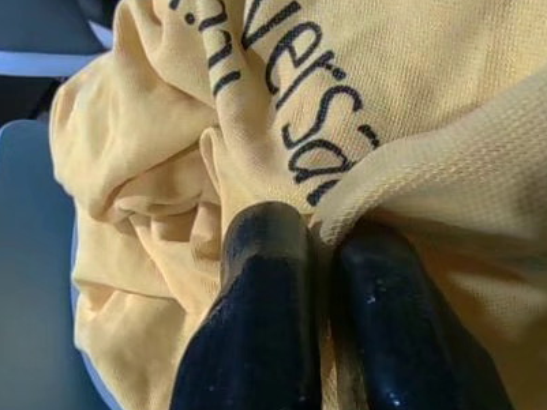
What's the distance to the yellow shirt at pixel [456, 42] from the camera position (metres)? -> 0.109 metres
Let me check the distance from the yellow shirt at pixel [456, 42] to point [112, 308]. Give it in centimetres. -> 20.0 centimetres
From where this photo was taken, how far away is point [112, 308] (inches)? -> 10.0 inches
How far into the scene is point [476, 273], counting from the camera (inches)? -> 3.7 inches
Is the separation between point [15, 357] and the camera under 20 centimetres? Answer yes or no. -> no
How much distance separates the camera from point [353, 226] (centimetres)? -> 8.4 centimetres
